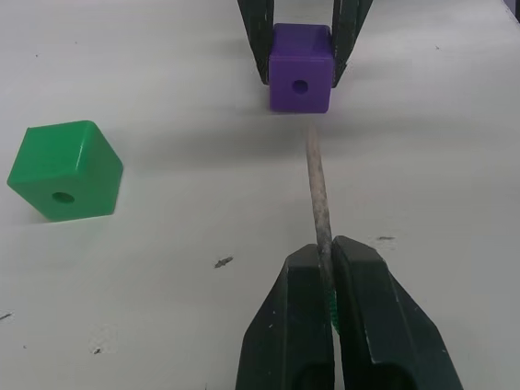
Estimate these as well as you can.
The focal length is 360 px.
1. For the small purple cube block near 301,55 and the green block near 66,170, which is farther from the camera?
The small purple cube block is further.
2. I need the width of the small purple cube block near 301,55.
29 millimetres, roughly.
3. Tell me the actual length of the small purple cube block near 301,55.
My estimate is 40 millimetres.
